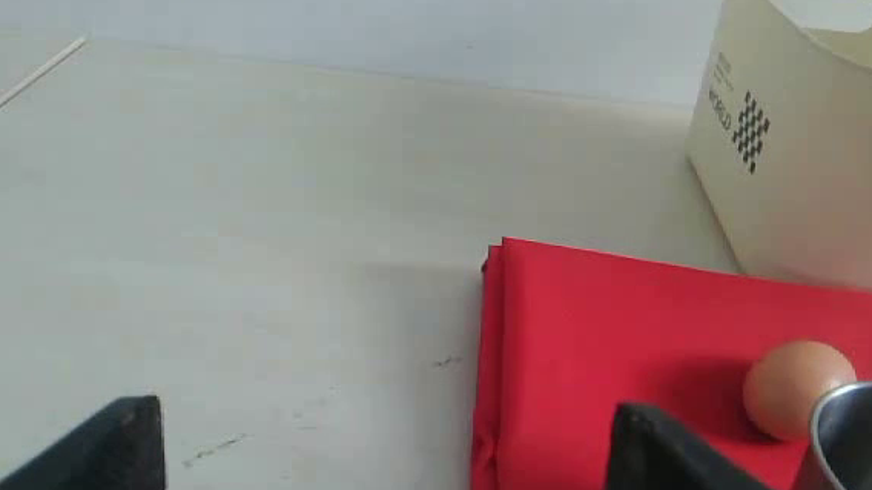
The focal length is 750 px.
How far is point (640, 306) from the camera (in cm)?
38.4
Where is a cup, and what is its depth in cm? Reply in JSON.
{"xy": [855, 461], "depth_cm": 25.9}
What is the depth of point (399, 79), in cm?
68.2
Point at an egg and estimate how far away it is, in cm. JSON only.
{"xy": [786, 381], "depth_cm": 32.0}
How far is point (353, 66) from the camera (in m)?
0.690
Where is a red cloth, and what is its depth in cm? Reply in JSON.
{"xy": [585, 331], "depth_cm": 36.3}
